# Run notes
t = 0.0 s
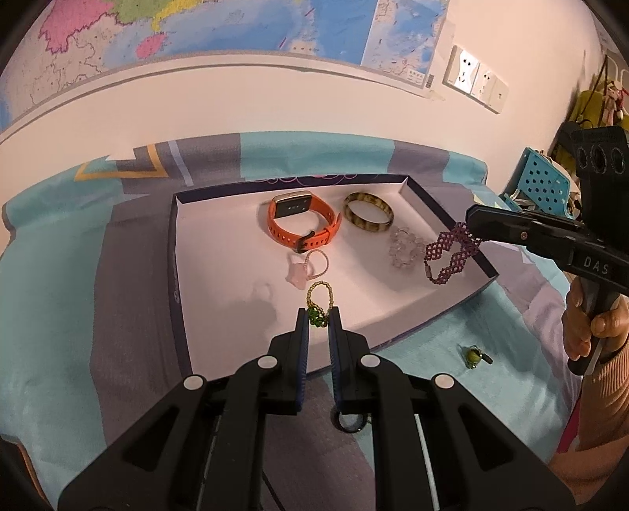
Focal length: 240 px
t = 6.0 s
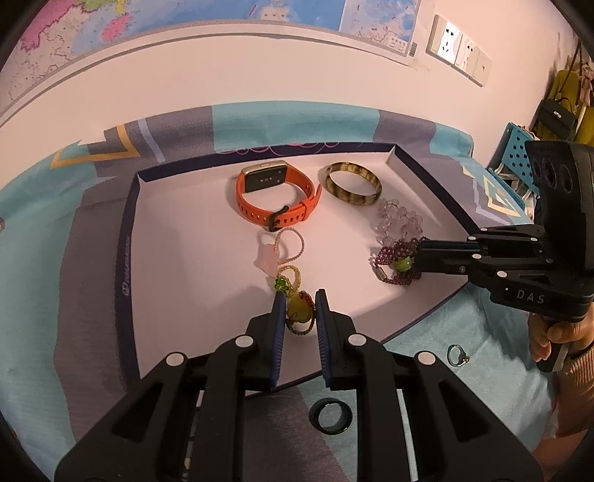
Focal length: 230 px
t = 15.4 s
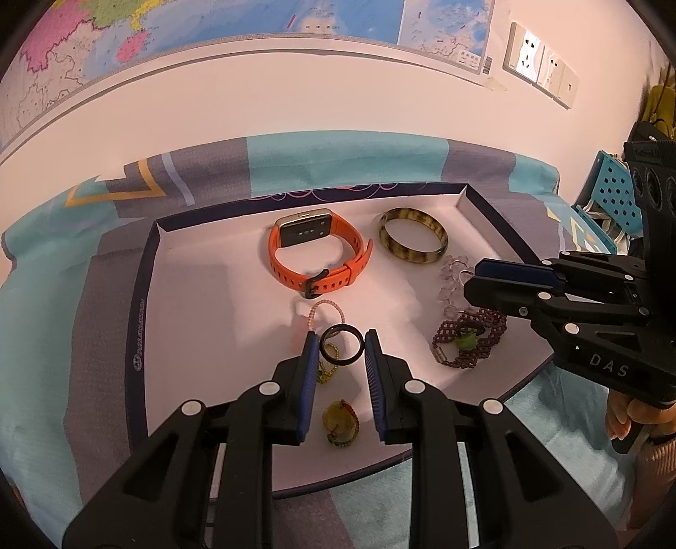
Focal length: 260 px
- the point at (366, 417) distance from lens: 12.1 centimeters
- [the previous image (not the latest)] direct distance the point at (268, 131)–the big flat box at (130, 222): 20.5 centimeters
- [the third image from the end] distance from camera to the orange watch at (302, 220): 24.6 centimeters
